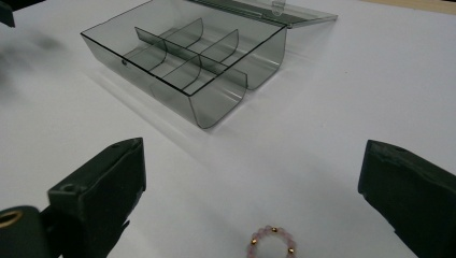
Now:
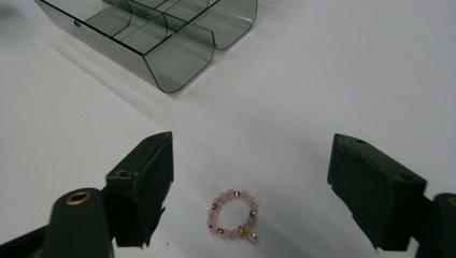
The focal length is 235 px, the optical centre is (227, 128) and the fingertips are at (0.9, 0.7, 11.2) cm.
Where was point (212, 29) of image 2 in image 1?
[246, 72]
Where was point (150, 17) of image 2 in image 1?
[184, 56]
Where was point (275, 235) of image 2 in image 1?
out of view
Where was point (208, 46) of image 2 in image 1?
[241, 87]
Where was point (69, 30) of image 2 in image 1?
[108, 64]
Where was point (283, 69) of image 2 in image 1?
[310, 110]
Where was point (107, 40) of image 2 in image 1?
[152, 78]
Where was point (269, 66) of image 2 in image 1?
[296, 106]
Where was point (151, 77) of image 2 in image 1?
[191, 115]
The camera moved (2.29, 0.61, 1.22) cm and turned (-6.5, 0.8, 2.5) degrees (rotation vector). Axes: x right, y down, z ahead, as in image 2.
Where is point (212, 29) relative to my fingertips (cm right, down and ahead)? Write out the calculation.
Match in image 1: (246, 72)
Lens distortion: small
Without the rotation = (246, 72) rotated by (6.5, -0.8, -2.5) degrees = (240, 42)
Disparity in x = 240 - 212 = 28 px
Pixels from centre = 240 - 227 = 13 px
Depth = (focal length * move right - pixels from centre * move ahead) / disparity = (235 * 2.29 - 13 * 1.22) / 28 = (538.15 - 15.86) / 28 = 522.29 / 28 = 18.7 cm
Right of the camera = (x - centre x) * depth / focal length = (212 - 227) * 18.7 / 235 = -1.2 cm
Down from the camera = (y - centre y) * depth / focal length = (29 - 128) * 18.7 / 235 = -7.9 cm
From the fingertips = (right, down, depth) - fingertips = (-1.2, -7.9, 18.7) - (0.9, 0.7, 11.2) = (-2.1, -8.6, 7.5) cm
If I closed now, would that point be between the fingertips? no
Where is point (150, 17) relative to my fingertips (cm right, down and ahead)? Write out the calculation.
Match in image 1: (184, 56)
Lens distortion: small
Without the rotation = (184, 56) rotated by (6.5, -0.8, -2.5) degrees = (175, 28)
Disparity in x = 175 - 150 = 25 px
Pixels from centre = 175 - 227 = -52 px
Depth = (focal length * move right - pixels from centre * move ahead) / disparity = (235 * 2.29 - (-52) * 1.22) / 25 = (538.15 - (-63.44)) / 25 = 601.59 / 25 = 24.1 cm
Right of the camera ~ -8.0 cm
Down from the camera ~ -11.5 cm
From the fingertips = (right, down, depth) - fingertips = (-8.0, -11.5, 24.1) - (0.9, 0.7, 11.2) = (-8.9, -12.2, 12.9) cm
If I closed now, would that point be between the fingertips? no
